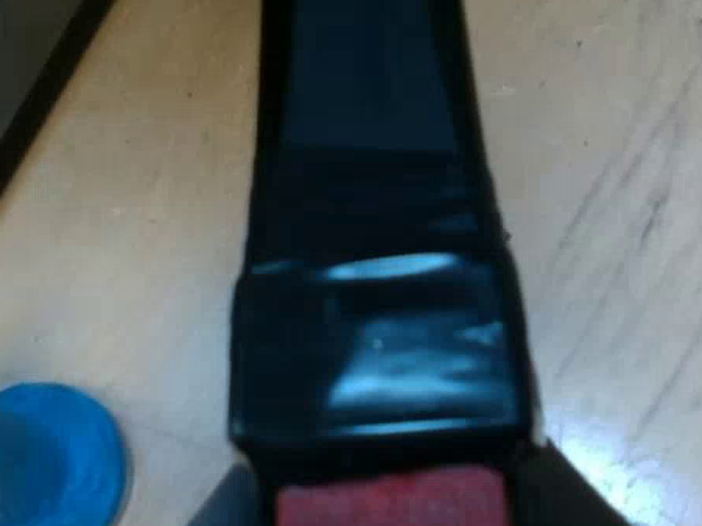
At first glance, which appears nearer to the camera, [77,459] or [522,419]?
[522,419]

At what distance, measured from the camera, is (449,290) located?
0.08 meters

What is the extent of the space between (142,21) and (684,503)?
221 mm

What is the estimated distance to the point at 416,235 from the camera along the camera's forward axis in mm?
86

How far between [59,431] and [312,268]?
18.4cm

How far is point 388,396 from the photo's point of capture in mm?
81

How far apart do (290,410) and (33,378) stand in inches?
8.35

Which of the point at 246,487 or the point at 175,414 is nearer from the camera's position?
the point at 246,487

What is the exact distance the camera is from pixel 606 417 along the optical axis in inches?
9.84

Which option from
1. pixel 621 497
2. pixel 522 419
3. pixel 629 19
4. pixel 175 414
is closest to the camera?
pixel 522 419

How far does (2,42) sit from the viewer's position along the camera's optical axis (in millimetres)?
266

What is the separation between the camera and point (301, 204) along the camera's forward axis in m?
0.09

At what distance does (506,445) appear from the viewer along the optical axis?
8.2cm

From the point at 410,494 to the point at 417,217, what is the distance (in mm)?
25

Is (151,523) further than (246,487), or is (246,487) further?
(151,523)

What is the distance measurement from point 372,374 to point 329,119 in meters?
0.03

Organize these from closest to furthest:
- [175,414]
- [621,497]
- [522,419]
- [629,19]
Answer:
[522,419] → [621,497] → [175,414] → [629,19]

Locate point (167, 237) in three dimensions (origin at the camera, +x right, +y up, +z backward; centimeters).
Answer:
(-5.5, 0.8, -28.5)

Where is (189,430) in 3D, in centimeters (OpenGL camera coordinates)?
(-4.5, -4.7, -26.3)

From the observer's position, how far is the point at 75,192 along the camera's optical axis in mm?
295

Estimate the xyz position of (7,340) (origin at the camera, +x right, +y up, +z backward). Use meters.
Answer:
(-0.101, -0.023, -0.280)

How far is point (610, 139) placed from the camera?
0.28m

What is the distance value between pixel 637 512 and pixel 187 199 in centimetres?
15.6
